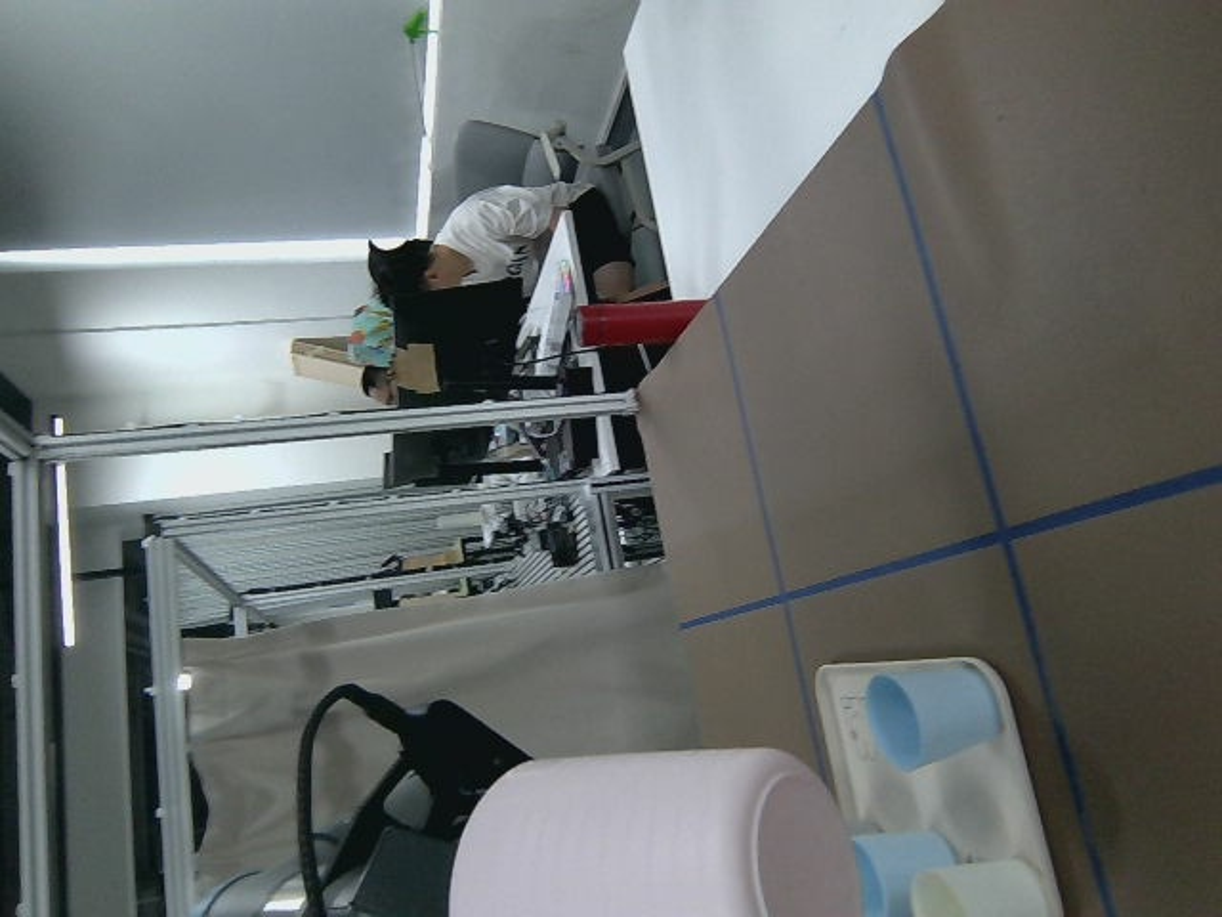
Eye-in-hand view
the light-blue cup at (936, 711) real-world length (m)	0.100
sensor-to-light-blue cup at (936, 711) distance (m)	0.679
